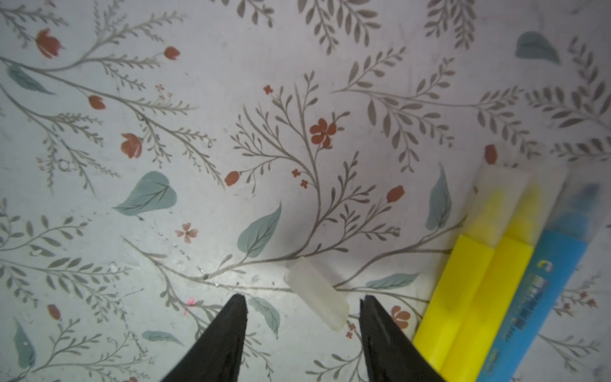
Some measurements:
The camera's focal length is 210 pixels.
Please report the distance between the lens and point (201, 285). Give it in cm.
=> 12.1 cm.
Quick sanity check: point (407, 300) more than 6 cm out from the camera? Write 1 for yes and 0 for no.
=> 1
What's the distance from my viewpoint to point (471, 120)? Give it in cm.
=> 10.6 cm.
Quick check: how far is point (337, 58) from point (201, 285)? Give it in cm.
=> 13.4 cm.
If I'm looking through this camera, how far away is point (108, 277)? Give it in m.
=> 0.121 m.
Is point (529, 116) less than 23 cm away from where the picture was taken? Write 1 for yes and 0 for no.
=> 1
